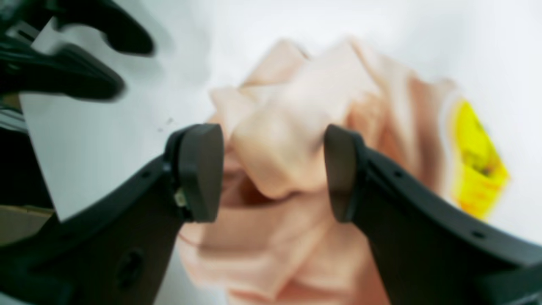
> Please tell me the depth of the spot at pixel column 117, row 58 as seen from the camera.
The distance from the camera to the spot at pixel column 117, row 58 comes out to 328 millimeters.
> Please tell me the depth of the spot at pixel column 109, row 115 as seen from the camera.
The distance from the camera to the spot at pixel column 109, row 115 comes out to 308 millimeters.
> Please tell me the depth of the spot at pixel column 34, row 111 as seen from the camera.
The distance from the camera to the spot at pixel column 34, row 111 comes out to 363 millimeters.
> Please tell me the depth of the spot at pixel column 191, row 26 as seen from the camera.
The distance from the camera to the spot at pixel column 191, row 26 comes out to 300 millimeters.
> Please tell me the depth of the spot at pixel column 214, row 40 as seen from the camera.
The distance from the camera to the spot at pixel column 214, row 40 comes out to 283 millimeters.
